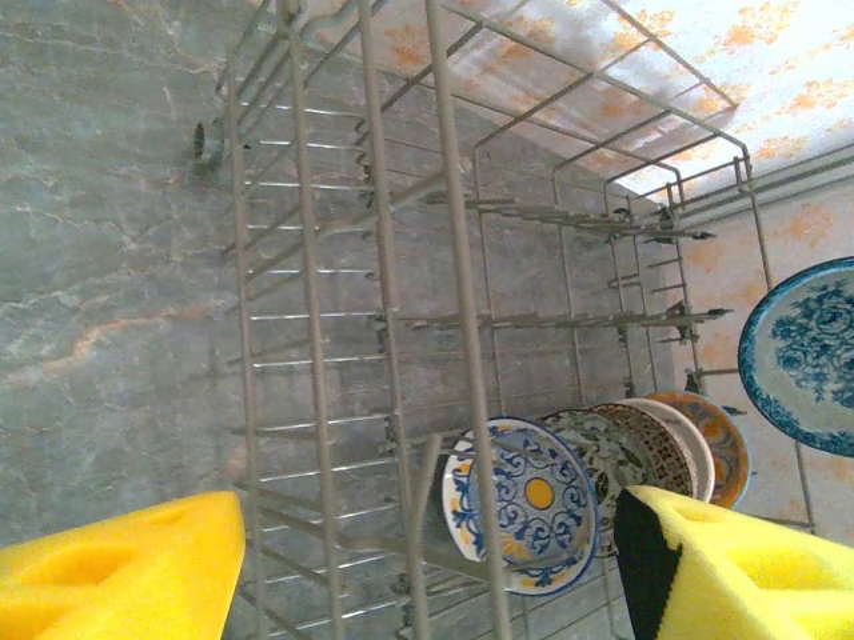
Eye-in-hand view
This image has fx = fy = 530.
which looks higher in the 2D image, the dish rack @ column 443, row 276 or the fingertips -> the dish rack @ column 443, row 276
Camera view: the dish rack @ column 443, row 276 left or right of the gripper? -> right
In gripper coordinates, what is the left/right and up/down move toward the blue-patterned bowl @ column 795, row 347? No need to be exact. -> right 232mm, down 86mm
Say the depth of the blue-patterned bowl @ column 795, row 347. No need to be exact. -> roughly 328mm
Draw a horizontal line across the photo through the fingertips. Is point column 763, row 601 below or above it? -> below
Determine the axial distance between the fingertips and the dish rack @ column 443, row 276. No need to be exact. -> roughly 371mm
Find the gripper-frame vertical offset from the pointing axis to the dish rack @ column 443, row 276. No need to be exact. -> down 97mm
